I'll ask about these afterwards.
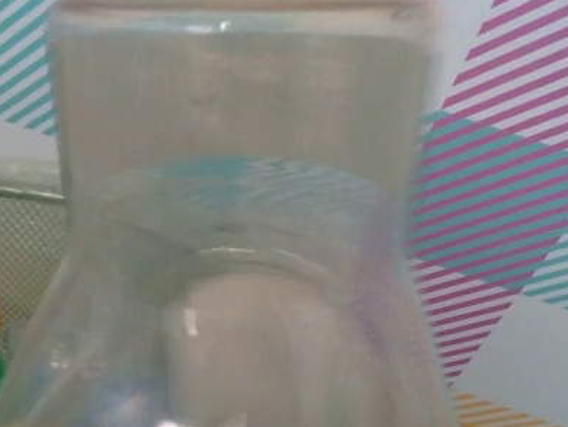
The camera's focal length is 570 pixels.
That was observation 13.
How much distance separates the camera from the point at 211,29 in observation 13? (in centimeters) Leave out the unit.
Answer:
28.1
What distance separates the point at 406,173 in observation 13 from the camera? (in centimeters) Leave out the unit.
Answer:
31.6
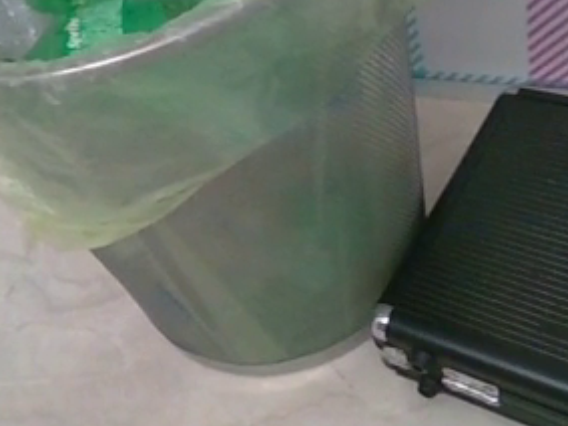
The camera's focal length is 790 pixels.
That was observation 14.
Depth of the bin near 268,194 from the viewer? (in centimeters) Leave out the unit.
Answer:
38.1
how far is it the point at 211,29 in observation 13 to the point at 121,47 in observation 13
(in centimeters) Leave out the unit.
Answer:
4.9
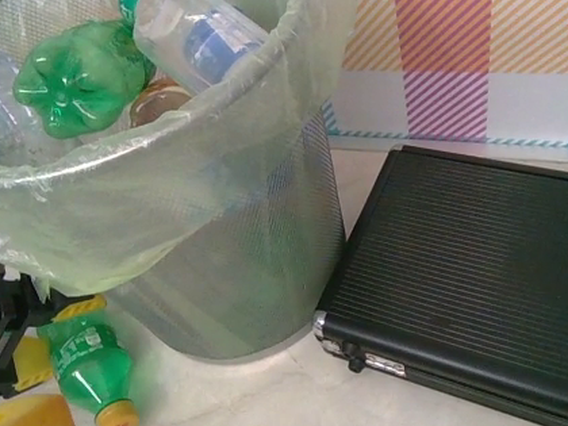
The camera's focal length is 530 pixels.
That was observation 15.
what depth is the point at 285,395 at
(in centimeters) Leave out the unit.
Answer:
45.3
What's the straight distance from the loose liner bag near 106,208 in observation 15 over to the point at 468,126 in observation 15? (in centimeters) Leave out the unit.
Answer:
43.3
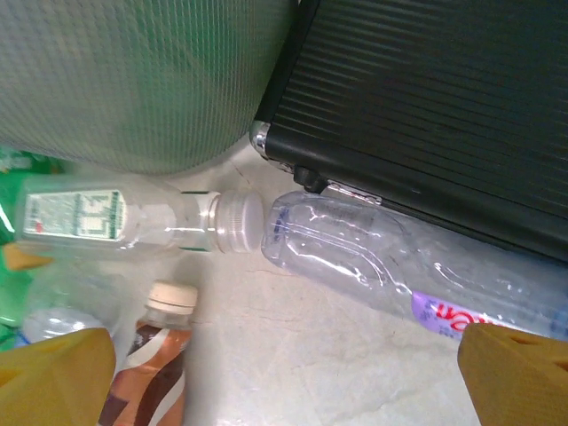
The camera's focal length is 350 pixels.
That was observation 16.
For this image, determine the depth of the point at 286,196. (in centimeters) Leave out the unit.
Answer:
20.7
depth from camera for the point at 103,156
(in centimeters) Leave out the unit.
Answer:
19.1
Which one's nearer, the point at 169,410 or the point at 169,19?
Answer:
point at 169,19
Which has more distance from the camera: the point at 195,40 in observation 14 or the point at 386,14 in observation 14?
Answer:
point at 386,14 in observation 14
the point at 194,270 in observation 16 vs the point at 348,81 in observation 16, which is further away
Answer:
point at 194,270 in observation 16
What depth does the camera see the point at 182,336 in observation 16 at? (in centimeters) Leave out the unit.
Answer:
22.8
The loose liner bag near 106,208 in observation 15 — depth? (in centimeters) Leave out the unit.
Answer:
27.4
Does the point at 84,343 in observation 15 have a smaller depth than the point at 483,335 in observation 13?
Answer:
no
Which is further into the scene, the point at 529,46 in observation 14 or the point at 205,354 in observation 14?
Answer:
point at 529,46 in observation 14
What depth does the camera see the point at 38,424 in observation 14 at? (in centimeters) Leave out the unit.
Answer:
54.1
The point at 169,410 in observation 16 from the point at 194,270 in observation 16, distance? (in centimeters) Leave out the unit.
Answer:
9.2
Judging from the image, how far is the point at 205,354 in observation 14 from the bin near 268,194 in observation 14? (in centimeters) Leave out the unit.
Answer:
17.6
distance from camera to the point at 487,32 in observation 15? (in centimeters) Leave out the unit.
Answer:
48.4
